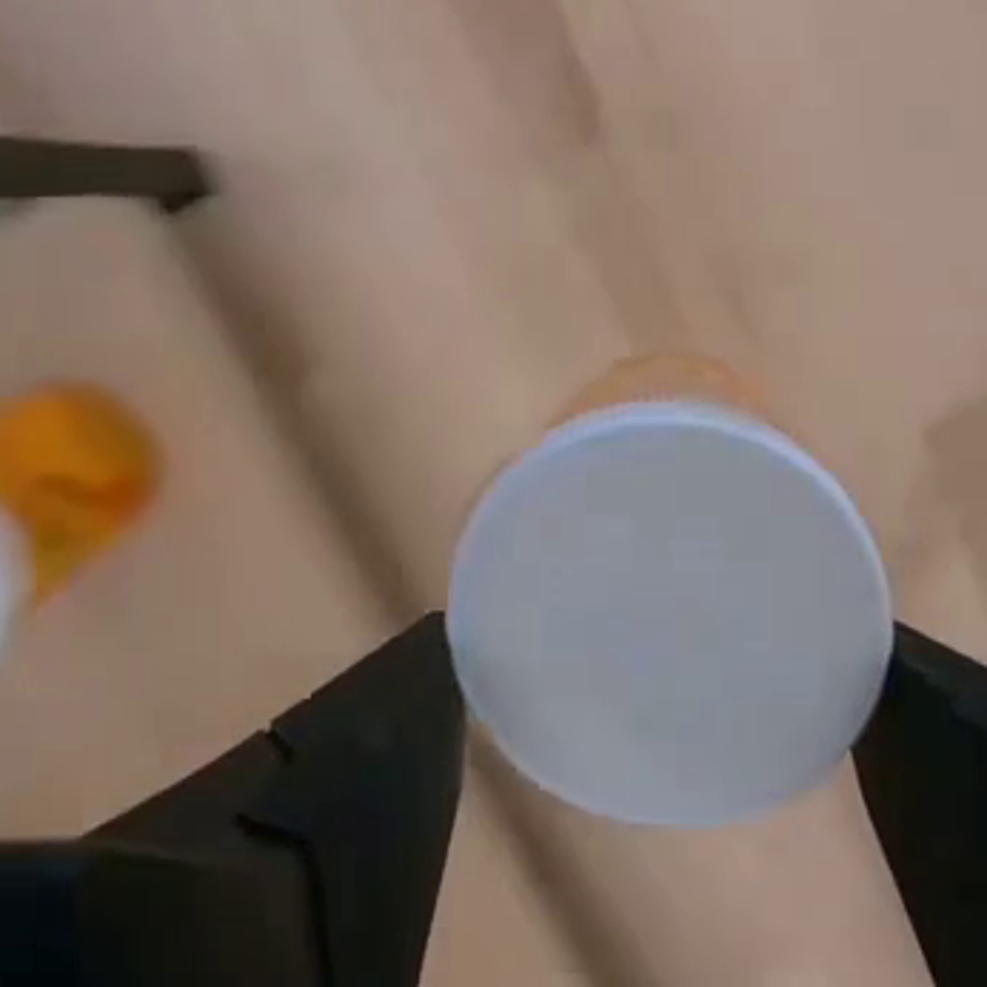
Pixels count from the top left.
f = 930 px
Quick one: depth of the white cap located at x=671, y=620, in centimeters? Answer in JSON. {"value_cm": 8.6}
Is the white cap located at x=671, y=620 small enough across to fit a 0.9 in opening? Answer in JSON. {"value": false}
